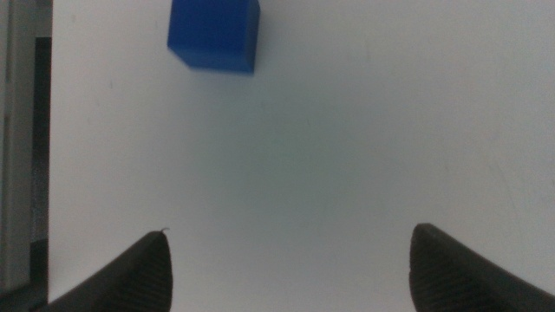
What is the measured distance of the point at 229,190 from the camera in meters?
0.302

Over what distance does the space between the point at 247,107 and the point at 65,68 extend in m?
0.148

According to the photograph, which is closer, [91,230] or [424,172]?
[424,172]

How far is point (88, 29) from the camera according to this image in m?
0.308

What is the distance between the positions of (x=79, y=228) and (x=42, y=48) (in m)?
0.154

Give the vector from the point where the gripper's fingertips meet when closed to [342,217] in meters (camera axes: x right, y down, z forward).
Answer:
(0.042, 0.017, 0.176)

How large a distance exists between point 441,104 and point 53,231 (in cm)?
31.6

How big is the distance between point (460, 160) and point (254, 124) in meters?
0.154

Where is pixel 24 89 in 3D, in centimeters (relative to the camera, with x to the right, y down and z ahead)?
(-21.7, -5.8, 33.3)

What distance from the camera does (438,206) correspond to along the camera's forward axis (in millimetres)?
288

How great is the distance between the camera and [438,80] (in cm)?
28.6

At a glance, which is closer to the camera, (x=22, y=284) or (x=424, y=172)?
(x=424, y=172)

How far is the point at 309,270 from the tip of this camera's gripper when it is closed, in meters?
0.189

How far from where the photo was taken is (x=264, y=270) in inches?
11.87

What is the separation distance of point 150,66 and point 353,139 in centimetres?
16.5

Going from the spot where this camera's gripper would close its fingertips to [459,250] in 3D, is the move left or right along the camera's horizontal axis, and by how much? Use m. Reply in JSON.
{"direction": "right", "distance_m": 0.040}

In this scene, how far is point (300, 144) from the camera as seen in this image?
0.972ft

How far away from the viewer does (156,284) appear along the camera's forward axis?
10.5 centimetres

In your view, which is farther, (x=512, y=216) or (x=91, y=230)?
(x=91, y=230)

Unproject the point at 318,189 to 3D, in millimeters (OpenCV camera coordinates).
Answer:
(28, 24, 296)

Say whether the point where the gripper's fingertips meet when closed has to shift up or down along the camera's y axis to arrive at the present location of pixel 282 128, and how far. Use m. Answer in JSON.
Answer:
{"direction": "up", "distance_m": 0.051}

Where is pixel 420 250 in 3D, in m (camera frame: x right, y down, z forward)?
(0.039, 0.026, 0.110)

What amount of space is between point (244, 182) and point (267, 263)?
64 millimetres

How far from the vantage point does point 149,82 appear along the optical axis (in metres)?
0.305

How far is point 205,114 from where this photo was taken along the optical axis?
302 millimetres
